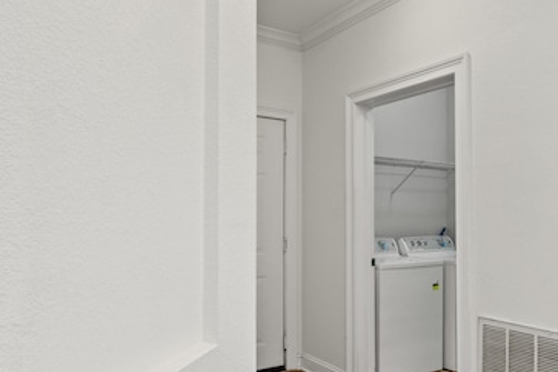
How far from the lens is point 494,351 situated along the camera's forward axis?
2384 mm

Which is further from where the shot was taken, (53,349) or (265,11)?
(265,11)

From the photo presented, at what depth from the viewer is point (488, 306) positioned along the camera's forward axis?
7.94 ft

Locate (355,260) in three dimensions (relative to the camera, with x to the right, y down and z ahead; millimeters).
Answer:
(561, 540, 3392)

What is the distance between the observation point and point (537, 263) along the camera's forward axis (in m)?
2.19

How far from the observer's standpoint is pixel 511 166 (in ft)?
7.65

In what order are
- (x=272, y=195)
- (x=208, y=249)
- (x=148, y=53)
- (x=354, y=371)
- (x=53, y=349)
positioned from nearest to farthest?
1. (x=53, y=349)
2. (x=148, y=53)
3. (x=208, y=249)
4. (x=354, y=371)
5. (x=272, y=195)

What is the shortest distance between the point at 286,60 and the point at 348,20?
0.72 meters

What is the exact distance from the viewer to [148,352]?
49.9 inches

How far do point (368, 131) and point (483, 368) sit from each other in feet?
5.85

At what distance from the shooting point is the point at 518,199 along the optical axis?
2.28 meters

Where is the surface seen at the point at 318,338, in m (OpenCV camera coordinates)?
(0.33, 1.22, 3.74)

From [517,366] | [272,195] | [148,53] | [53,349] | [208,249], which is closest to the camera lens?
[53,349]

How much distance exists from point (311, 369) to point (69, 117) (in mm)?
3305

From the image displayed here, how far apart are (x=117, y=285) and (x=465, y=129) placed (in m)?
2.07

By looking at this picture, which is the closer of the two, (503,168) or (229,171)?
(229,171)

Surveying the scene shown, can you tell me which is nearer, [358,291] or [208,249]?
[208,249]

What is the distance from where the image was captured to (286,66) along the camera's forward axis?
405 cm

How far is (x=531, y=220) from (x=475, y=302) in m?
0.55

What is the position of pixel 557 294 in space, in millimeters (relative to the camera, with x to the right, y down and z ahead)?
(1299, 506, 2106)

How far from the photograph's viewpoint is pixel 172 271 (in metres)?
1.41

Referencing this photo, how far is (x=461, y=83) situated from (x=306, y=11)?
1.48 metres

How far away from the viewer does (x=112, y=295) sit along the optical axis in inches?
45.0
